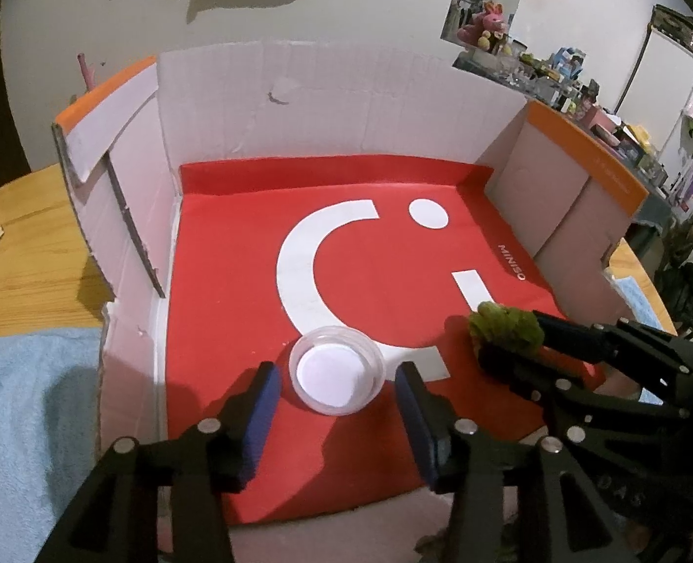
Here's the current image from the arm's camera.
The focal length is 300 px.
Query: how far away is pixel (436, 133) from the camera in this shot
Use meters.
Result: 0.20
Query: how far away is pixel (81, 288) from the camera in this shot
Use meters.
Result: 0.14
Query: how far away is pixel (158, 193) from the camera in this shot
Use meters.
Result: 0.14
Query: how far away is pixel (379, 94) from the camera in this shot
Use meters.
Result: 0.17
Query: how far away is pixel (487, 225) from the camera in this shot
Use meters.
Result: 0.23
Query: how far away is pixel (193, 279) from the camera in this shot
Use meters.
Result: 0.15
